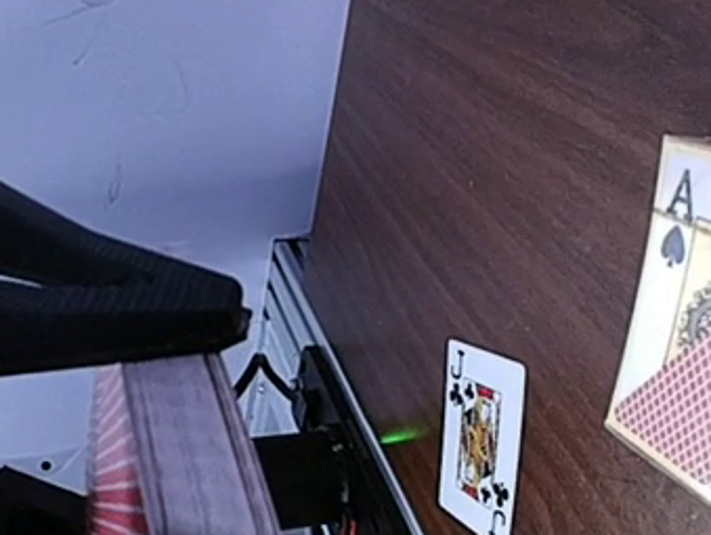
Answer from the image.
Operator: What's the camera's distance to the surface at (152, 162)? Measure in cm. No need to be exact. Spell it out.
Robot: fifty-two centimetres
Operator: From this vantage point, how far off is the surface at (609, 393)? Measure in cm. No need to be exact. Spell it out.
Robot: twenty-four centimetres
Operator: The surface at (661, 204) closer than 10 centimetres to the lens? Yes or no?
Robot: no
Operator: Which is further off, the surface at (386, 141) or the surface at (294, 319)?
Robot: the surface at (294, 319)
Operator: Give the depth of the surface at (640, 265) relative to the camera. Measure in cm. No need to be exact. Spell it out.
Robot: twenty-three centimetres
Operator: So how far is the surface at (609, 393) from the surface at (661, 204)? Measure in cm. No need to be exact. Spell it out.
Robot: eight centimetres
Operator: what depth is the surface at (426, 355) at
Measure in cm. No need to be exact. Spell it out.
Robot: thirty-seven centimetres
